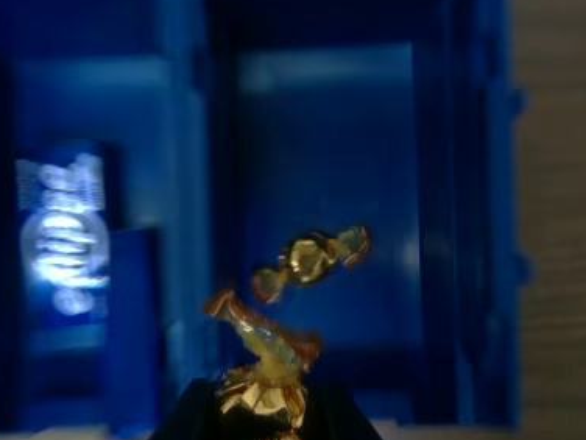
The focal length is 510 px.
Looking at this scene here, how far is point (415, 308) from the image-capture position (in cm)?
22.8

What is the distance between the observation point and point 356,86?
0.755 ft

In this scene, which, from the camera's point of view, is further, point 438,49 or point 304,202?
point 304,202

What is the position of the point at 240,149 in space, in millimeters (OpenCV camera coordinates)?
(-23, -32, 227)

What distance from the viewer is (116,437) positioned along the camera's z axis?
0.160m

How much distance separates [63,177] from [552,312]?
0.737ft

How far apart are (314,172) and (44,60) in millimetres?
129

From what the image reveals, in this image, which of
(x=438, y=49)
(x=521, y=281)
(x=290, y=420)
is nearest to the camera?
(x=290, y=420)

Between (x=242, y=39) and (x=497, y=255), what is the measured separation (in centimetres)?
13.3

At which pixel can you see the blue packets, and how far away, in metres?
[61,236], 0.207 metres

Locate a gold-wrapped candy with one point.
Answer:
[262,353]

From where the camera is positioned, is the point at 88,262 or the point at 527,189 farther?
the point at 527,189

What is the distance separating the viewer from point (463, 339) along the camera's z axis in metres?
0.181

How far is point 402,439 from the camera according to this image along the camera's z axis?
23.5cm

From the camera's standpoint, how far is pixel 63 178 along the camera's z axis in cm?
20.8

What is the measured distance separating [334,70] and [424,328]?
0.121 meters

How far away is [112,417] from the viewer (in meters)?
0.161

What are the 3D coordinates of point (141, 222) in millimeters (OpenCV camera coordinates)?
(-68, 1, 225)

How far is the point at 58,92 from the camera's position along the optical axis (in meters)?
0.226

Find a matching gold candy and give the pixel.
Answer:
(315, 256)
